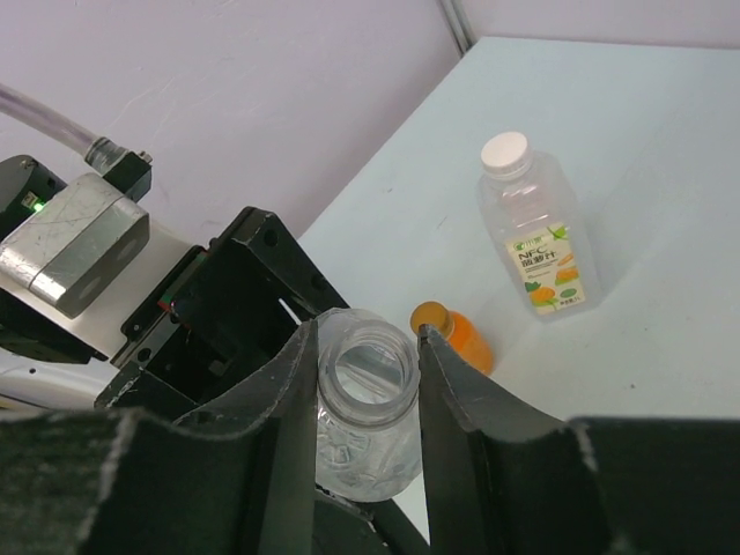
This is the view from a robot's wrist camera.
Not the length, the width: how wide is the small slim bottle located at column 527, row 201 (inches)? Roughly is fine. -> 3 inches
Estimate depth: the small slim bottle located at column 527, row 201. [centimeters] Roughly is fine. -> 37 centimeters
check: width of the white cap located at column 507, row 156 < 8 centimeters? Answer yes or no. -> yes
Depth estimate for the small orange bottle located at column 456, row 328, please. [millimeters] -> 454 millimeters
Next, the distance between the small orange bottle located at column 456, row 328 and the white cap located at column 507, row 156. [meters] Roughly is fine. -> 0.18 meters
